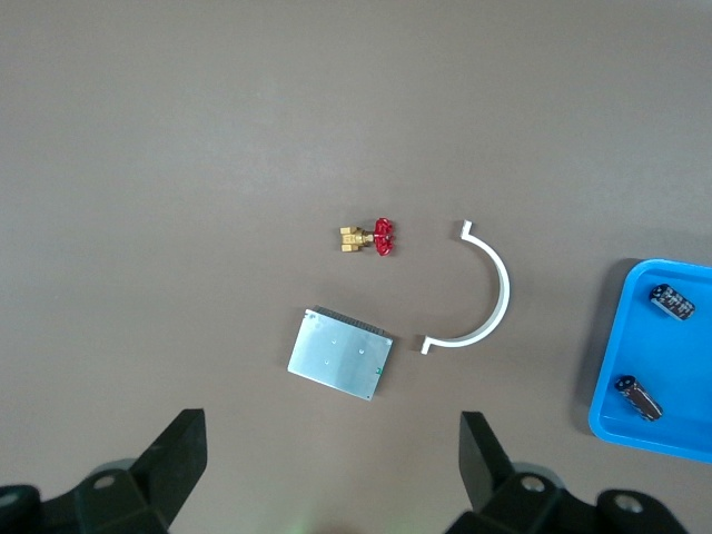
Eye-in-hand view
Q1. In three-dimensional space, how far apart are the surface at (357,457) and the surface at (73,135)? I need it in centimeters.
A1. ~66.2 cm

Q2. what depth is the surface at (225,125) at
I need it in centimeters.
A2. ~62.6 cm

Q3. Based on this photo, what's the distance between the surface at (225,125) and the surface at (287,71)? I need it in centimeters.
A3. ~11.8 cm

